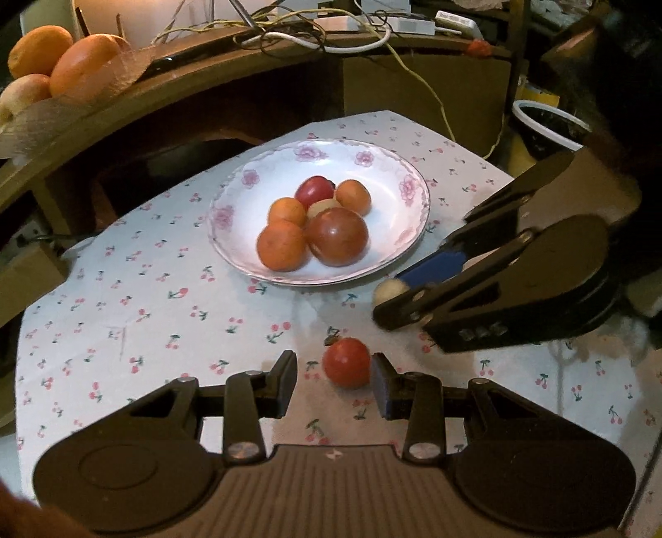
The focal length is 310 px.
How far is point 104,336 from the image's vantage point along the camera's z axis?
0.20 metres

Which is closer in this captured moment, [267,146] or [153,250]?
[153,250]

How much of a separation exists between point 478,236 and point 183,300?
0.21 m

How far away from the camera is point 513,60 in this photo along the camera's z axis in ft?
1.53

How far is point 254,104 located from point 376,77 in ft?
0.60

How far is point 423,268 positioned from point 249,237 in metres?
0.14

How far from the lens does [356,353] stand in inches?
6.68

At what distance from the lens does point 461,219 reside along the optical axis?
0.26m

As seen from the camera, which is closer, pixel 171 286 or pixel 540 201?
pixel 540 201

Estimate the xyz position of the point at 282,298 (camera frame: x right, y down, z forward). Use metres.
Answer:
(-0.037, 0.009, 0.222)

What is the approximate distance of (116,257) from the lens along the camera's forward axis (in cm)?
25.9

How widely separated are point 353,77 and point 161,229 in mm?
318

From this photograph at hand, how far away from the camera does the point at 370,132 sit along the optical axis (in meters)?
0.36

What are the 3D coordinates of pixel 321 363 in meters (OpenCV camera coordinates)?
(-0.008, 0.049, 0.191)

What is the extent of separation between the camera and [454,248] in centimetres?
16.9

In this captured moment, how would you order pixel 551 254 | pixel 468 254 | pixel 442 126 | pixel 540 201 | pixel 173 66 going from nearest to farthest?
pixel 551 254
pixel 540 201
pixel 468 254
pixel 173 66
pixel 442 126

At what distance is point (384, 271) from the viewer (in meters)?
0.23

